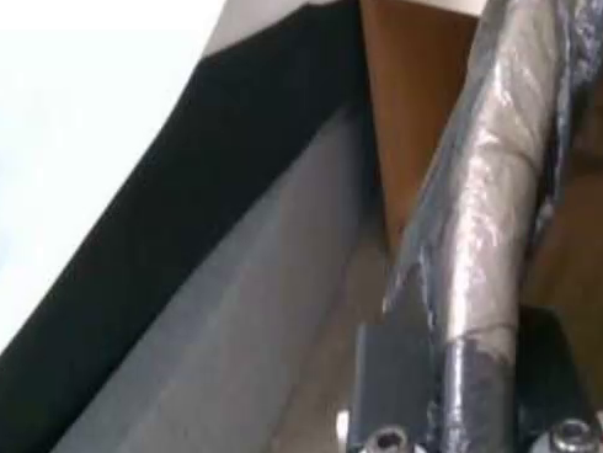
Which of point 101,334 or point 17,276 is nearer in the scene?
point 17,276

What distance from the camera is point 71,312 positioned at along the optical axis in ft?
1.23

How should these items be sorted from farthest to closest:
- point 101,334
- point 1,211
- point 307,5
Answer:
point 307,5, point 101,334, point 1,211

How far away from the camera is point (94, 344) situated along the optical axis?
398 mm

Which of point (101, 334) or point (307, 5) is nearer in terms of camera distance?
point (101, 334)

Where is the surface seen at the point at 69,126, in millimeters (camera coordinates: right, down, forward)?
(-102, -33, 290)

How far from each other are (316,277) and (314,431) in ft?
0.41

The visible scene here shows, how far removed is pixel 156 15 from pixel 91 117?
4.7 cm

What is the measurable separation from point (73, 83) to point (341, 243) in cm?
41.8

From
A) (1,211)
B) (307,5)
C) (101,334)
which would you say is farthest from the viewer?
(307,5)

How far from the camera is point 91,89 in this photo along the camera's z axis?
0.29m

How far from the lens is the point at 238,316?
52.8cm

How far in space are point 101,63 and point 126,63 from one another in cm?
1.1

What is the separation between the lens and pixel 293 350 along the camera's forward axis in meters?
0.63

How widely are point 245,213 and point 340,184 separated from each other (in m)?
0.17

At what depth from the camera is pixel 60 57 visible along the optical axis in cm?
28.7

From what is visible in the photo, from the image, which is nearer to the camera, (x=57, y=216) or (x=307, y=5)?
(x=57, y=216)

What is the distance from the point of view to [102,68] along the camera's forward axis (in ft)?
0.97

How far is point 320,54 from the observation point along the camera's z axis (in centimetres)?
55.6

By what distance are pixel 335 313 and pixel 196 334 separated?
0.25 m

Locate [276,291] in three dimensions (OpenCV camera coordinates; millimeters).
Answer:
(-22, 46, 573)

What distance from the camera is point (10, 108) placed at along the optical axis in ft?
0.91

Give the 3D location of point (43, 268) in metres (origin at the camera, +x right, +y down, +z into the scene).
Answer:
(-0.114, 0.015, 0.289)
